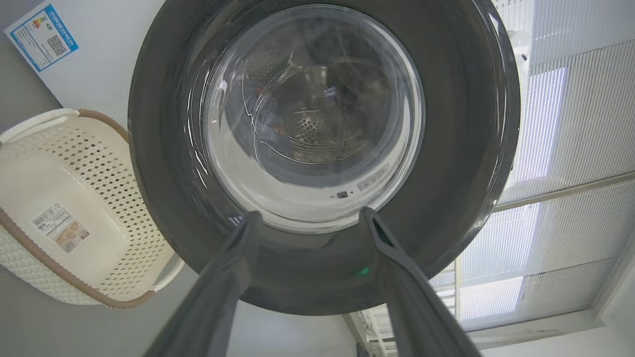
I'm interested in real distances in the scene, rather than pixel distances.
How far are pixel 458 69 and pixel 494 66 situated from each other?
33 millimetres

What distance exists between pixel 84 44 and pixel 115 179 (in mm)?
229

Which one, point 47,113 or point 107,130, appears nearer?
point 47,113

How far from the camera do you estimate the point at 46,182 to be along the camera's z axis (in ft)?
1.238

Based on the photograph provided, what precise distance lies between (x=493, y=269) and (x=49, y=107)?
2181mm

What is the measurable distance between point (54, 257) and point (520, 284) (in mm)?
2366

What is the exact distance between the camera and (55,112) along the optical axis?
0.987ft

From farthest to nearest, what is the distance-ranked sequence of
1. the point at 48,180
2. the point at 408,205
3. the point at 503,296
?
the point at 503,296
the point at 48,180
the point at 408,205

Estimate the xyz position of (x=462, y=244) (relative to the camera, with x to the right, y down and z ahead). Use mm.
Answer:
(152, 74, 252)

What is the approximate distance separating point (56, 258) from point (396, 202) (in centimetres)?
51.9

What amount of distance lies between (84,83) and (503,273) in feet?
7.319

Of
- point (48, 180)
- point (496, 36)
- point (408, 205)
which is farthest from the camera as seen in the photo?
point (48, 180)

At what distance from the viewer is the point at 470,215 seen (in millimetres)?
245

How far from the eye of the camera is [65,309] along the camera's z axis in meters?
0.354

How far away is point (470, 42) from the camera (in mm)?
221

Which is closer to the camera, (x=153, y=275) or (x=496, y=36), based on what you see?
(x=496, y=36)

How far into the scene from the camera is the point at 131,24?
335mm

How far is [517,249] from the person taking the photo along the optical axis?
151.5cm

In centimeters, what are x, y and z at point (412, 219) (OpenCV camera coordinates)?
(10.8, 5.2, 27.2)

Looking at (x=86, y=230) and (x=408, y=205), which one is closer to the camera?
(x=408, y=205)

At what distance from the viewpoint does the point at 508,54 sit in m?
0.209

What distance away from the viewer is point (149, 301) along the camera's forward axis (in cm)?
49.5

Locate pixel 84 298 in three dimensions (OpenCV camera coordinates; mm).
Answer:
(-313, 168, 313)
